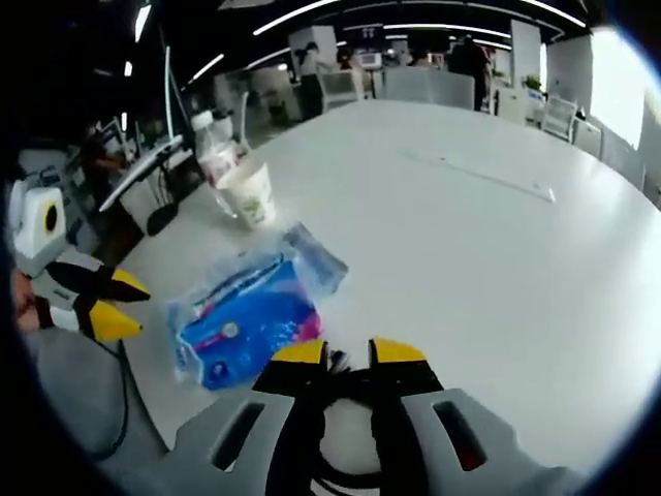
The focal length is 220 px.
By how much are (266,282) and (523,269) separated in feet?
0.873

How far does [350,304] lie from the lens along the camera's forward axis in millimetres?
196

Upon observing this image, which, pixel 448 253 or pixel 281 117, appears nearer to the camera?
pixel 448 253

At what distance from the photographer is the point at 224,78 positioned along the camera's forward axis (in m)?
3.054

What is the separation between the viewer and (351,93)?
6.818 feet

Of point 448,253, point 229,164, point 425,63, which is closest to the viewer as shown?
point 448,253

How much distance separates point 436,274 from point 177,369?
28.1 cm

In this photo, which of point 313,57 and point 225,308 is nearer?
point 225,308

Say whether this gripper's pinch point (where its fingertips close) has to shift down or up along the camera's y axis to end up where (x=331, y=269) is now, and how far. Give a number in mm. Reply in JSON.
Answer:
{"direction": "up", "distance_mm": 30}

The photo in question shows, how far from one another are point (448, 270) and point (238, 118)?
150.2 centimetres

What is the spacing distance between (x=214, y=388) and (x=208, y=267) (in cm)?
17.4

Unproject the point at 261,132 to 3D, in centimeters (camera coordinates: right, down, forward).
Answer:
(-138.5, -192.6, 335.4)

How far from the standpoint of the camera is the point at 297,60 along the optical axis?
2.849 m

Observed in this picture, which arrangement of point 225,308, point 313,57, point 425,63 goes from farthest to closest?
point 313,57
point 425,63
point 225,308

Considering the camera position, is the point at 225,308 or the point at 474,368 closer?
the point at 474,368

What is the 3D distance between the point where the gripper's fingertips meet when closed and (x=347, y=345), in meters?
0.051

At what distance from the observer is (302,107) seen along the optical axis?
124.22 inches

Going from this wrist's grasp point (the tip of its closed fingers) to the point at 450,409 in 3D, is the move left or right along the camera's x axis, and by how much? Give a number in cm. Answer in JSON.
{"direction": "right", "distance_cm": 2.2}

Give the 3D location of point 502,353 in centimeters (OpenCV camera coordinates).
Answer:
(13.8, 9.5, 13.0)

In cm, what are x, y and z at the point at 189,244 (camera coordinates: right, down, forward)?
(-25.4, 0.4, 30.7)

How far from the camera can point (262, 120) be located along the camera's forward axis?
3.783 meters

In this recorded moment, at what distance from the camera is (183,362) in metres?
0.153

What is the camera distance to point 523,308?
0.495 ft

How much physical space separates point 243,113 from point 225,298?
4.528ft

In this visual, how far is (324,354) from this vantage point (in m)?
0.088

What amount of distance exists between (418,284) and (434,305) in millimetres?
26

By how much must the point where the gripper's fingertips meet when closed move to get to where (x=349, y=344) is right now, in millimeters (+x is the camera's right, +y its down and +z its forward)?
(-4, 30, 42)
